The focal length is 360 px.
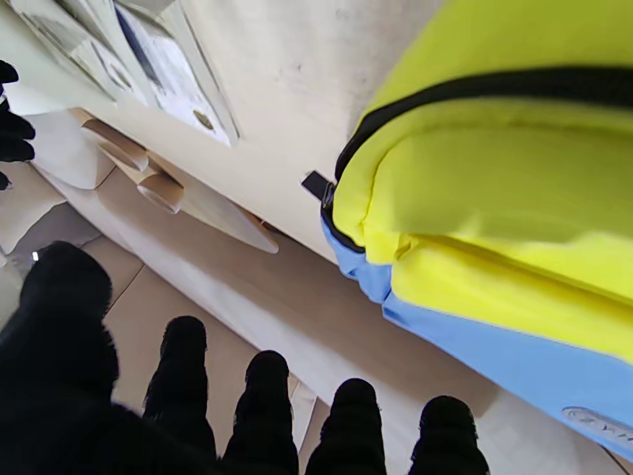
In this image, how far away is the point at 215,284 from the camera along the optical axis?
60.7 centimetres

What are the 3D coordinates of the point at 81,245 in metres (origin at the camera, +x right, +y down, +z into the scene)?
(-0.506, 0.017, 0.719)

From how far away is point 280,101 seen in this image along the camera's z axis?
0.27 meters

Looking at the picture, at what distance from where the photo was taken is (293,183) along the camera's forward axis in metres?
0.37

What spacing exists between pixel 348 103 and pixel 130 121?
1.685 ft

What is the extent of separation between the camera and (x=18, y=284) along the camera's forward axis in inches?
27.20

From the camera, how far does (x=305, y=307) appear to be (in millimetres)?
565

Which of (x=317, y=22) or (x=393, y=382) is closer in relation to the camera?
(x=317, y=22)

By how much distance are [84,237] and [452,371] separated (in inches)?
29.40

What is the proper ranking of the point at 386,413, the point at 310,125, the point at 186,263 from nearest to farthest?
the point at 310,125
the point at 386,413
the point at 186,263

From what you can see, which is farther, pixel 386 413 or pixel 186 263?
pixel 186 263

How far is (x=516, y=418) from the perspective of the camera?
0.49 metres

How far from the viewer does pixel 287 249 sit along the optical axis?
629mm

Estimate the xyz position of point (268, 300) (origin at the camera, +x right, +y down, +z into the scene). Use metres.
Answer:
(-0.079, 0.102, 0.576)

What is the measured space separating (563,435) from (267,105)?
0.54 metres

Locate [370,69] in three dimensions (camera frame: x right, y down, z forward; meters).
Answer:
(0.027, -0.086, 0.191)

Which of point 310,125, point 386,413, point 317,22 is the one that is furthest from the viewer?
point 386,413

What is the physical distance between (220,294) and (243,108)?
36.9 cm

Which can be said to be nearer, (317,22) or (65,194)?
(317,22)

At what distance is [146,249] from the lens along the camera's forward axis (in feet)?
2.26

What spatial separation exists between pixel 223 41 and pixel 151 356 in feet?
1.68

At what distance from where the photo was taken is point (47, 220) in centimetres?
75.4

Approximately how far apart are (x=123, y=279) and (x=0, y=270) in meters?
0.32
